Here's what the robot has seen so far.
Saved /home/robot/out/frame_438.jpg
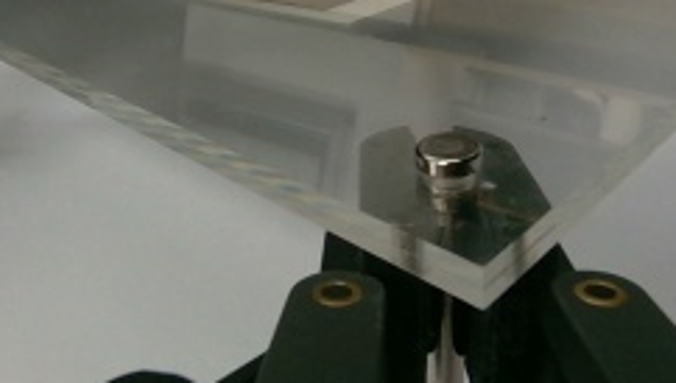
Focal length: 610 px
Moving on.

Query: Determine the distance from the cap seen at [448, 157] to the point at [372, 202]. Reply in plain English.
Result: Taking depth into account, the cap seen at [448, 157] and the point at [372, 202] are 0.5 in apart.
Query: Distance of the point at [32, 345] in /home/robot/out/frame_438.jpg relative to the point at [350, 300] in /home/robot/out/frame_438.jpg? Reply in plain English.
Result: The distance from the point at [350, 300] in /home/robot/out/frame_438.jpg to the point at [32, 345] in /home/robot/out/frame_438.jpg is 6.8 in.
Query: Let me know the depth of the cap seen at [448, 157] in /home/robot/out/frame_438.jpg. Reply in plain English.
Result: Seen from the camera, the cap seen at [448, 157] in /home/robot/out/frame_438.jpg lies at a depth of 3.1 in.
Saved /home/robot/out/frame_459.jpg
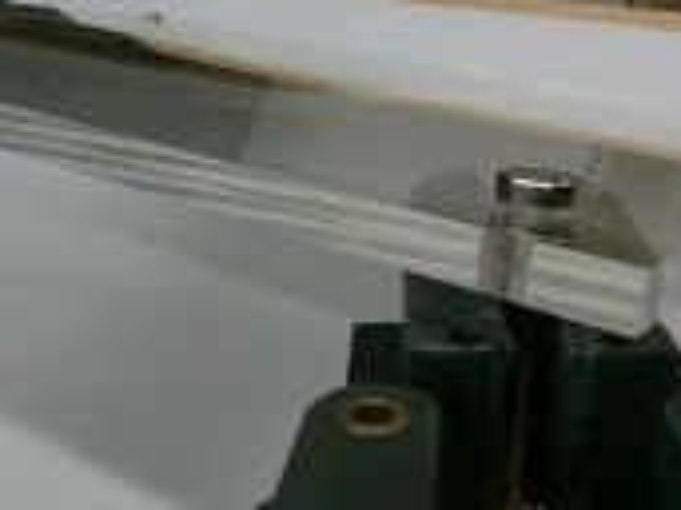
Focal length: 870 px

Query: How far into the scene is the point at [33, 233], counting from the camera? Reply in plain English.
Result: Relative to the camera, the point at [33, 233] sits at a depth of 14.1 in.
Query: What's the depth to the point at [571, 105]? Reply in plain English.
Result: The point at [571, 105] lies at roughly 13.7 in from the camera.
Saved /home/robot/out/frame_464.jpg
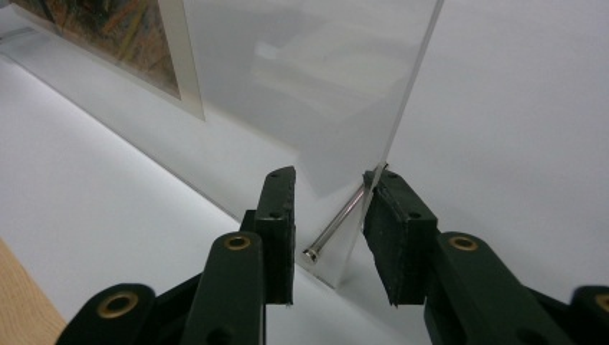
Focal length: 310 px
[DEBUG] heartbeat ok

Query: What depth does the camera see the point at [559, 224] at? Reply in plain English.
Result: The depth of the point at [559, 224] is 5.7 in.
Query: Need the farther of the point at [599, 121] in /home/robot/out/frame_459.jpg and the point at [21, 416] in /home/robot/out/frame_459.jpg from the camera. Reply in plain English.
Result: Seen from the camera, of the point at [599, 121] in /home/robot/out/frame_459.jpg and the point at [21, 416] in /home/robot/out/frame_459.jpg the further one is the point at [599, 121] in /home/robot/out/frame_459.jpg.
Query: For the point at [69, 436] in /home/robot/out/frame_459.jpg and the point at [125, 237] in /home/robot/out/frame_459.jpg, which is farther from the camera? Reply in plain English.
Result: Of the pair the point at [69, 436] in /home/robot/out/frame_459.jpg and the point at [125, 237] in /home/robot/out/frame_459.jpg, the one farther out is the point at [125, 237] in /home/robot/out/frame_459.jpg.
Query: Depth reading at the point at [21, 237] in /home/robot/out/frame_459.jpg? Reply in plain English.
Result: The depth at the point at [21, 237] in /home/robot/out/frame_459.jpg is 14.2 in.
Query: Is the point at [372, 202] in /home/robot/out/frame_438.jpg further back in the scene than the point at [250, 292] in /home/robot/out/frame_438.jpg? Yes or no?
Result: No
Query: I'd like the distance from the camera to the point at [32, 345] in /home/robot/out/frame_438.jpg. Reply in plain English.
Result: The point at [32, 345] in /home/robot/out/frame_438.jpg appears at a camera distance of 8.2 in.
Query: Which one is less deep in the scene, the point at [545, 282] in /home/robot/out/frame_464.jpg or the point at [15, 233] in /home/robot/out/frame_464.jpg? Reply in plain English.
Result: Checking the point at [545, 282] in /home/robot/out/frame_464.jpg against the point at [15, 233] in /home/robot/out/frame_464.jpg, the one with less depth is the point at [545, 282] in /home/robot/out/frame_464.jpg.
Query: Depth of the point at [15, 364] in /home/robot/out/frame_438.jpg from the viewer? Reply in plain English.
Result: The estimated depth of the point at [15, 364] in /home/robot/out/frame_438.jpg from the camera is 8.1 in.
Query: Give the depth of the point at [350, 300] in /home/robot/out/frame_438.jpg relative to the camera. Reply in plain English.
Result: The range from the camera to the point at [350, 300] in /home/robot/out/frame_438.jpg is 2.8 in.
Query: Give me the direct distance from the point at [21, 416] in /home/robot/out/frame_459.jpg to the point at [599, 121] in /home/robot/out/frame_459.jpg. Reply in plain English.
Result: The point at [21, 416] in /home/robot/out/frame_459.jpg and the point at [599, 121] in /home/robot/out/frame_459.jpg sit about 9.1 in from each other.
